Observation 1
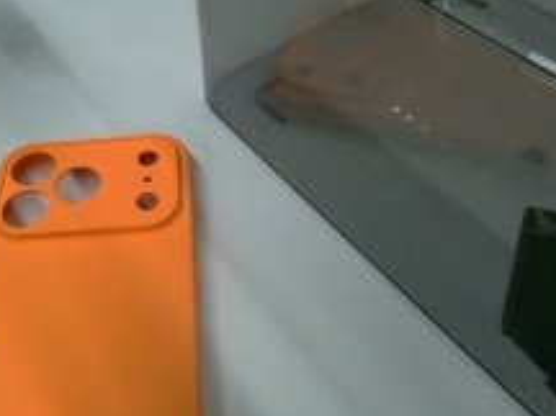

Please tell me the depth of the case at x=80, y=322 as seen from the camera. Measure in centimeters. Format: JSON {"answer_cm": 16.6}
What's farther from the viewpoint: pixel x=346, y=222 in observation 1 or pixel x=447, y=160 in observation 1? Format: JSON {"answer": "pixel x=346, y=222 in observation 1"}
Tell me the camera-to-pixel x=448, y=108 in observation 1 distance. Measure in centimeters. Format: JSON {"answer_cm": 13.0}
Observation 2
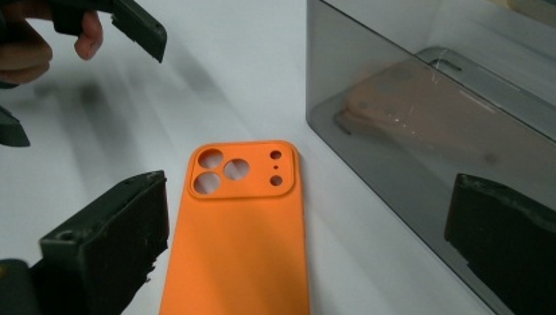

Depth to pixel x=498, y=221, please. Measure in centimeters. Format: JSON {"answer_cm": 7.0}
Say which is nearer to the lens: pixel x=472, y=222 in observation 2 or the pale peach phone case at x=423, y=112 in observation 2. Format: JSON {"answer": "pixel x=472, y=222 in observation 2"}
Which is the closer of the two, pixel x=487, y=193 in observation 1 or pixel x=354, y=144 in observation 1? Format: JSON {"answer": "pixel x=487, y=193 in observation 1"}
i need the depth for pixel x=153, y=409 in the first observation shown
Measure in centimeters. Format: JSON {"answer_cm": 15.4}
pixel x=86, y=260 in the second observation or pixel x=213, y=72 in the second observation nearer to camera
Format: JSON {"answer": "pixel x=86, y=260 in the second observation"}
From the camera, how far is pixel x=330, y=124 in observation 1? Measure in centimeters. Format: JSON {"answer_cm": 16.9}
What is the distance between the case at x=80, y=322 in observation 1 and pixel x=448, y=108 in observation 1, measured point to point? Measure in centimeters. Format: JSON {"answer_cm": 11.8}
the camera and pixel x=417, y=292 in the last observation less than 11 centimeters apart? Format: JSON {"answer": false}
